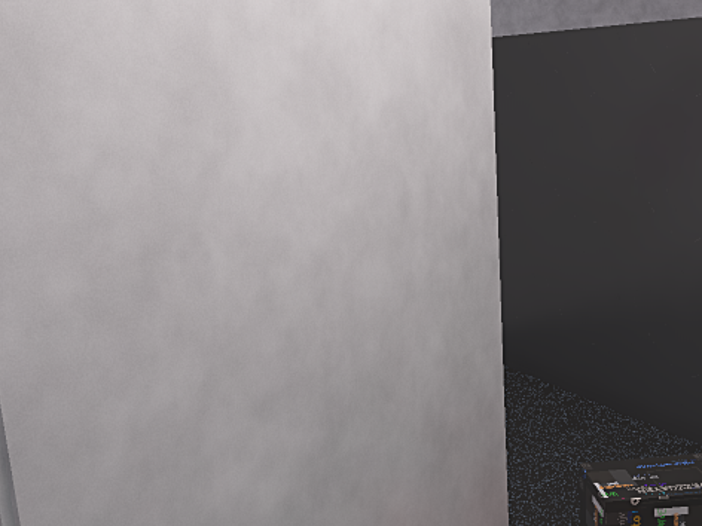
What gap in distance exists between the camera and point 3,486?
0.345 m

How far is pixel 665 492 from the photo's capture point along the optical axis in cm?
67.3

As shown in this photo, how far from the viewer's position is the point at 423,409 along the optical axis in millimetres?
594

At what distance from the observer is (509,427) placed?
3.273ft

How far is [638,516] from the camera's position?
2.201ft

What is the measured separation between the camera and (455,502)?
0.641 metres

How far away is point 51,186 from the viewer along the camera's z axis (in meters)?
0.349

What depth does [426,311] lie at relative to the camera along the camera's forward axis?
58.8cm

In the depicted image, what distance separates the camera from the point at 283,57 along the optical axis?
1.494ft
